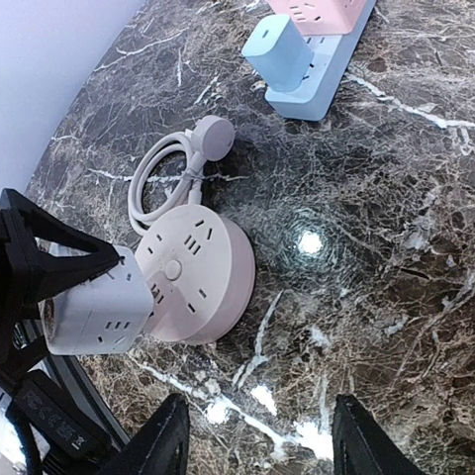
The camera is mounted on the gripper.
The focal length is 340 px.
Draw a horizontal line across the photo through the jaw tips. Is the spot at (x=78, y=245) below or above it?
Above.
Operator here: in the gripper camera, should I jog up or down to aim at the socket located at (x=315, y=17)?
Up.
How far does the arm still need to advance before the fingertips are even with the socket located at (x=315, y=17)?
20.5 centimetres.
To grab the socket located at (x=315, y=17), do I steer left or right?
Right.
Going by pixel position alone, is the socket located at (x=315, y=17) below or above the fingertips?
Above.
